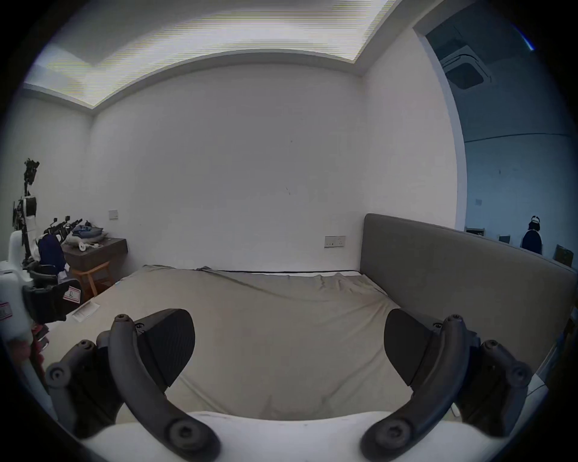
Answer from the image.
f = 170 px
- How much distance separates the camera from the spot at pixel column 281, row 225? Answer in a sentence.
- Along the camera's viewing axis, the spot at pixel column 281, row 225 is 130.3 cm out.
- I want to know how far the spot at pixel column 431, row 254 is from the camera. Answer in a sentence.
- Seen from the camera, the spot at pixel column 431, row 254 lies at a depth of 61.6 cm.
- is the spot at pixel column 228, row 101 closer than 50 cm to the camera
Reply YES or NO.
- NO
